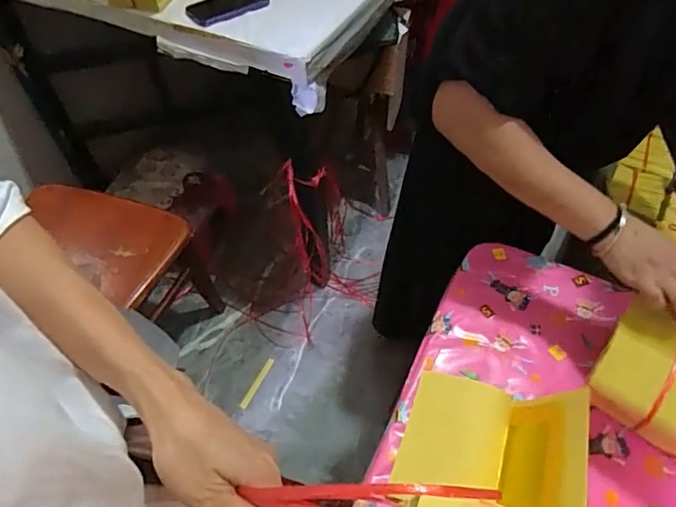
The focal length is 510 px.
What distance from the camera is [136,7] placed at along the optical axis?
1.048 metres

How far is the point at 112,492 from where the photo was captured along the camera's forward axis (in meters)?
0.288

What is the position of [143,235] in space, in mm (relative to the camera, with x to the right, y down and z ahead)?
(-444, -42, 1222)

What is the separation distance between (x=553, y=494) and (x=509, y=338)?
0.694ft

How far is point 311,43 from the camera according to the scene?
0.990 meters

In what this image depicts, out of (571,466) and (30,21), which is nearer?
(571,466)

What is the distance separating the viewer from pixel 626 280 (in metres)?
0.554

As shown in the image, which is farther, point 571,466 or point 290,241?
point 290,241

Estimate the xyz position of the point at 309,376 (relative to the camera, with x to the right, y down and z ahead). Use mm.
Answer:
(-76, 342, 1455)

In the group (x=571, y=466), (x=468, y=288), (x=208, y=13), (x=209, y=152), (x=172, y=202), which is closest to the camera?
(x=571, y=466)

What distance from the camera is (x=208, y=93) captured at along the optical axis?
5.577 feet

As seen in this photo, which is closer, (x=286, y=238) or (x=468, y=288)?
(x=468, y=288)

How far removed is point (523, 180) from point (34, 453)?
1.679 ft

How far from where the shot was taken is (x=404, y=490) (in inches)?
11.74

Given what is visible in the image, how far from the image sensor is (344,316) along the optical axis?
1.543 meters

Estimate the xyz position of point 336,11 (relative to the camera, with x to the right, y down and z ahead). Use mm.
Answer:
(-2, -505, 1049)

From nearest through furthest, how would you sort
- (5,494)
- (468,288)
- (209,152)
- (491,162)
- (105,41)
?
(5,494)
(491,162)
(468,288)
(105,41)
(209,152)

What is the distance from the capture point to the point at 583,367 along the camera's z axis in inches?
25.46

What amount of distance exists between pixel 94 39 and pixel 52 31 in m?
0.103

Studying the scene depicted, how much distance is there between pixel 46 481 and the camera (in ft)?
0.763

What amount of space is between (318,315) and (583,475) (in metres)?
1.089

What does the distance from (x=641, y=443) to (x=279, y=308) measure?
3.677 ft

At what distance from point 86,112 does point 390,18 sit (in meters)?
0.986
